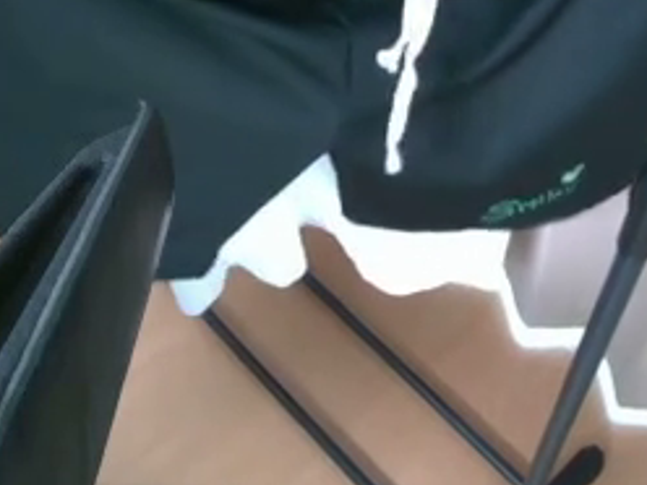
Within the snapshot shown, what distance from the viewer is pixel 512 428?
123.3 centimetres

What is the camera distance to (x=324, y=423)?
1.258m

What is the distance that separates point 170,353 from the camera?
1342 mm

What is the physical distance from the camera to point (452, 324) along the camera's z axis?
1335 millimetres

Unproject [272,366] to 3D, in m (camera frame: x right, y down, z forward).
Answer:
(-0.071, 0.188, 1.319)

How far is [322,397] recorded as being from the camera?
1.291 meters

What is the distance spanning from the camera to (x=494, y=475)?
120.2cm

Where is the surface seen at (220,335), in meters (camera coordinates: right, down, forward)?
(-0.154, 0.143, 1.349)

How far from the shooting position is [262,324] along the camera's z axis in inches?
53.81

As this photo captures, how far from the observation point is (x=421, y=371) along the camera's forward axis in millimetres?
1286

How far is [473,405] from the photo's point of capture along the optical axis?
125.9cm
